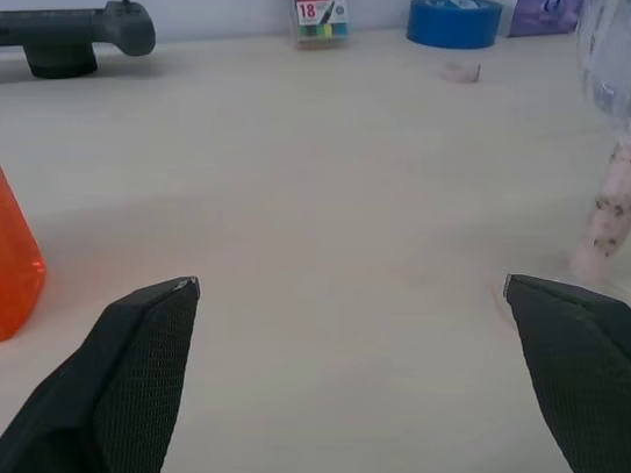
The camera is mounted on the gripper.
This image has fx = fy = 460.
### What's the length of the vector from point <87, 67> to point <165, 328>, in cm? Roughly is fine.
47 cm.

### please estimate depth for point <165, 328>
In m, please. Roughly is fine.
0.08 m.

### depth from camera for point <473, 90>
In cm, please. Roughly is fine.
46 cm.

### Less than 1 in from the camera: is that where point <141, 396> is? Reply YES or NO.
NO.

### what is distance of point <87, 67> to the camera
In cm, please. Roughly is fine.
46 cm.

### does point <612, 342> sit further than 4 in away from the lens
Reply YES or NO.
NO.

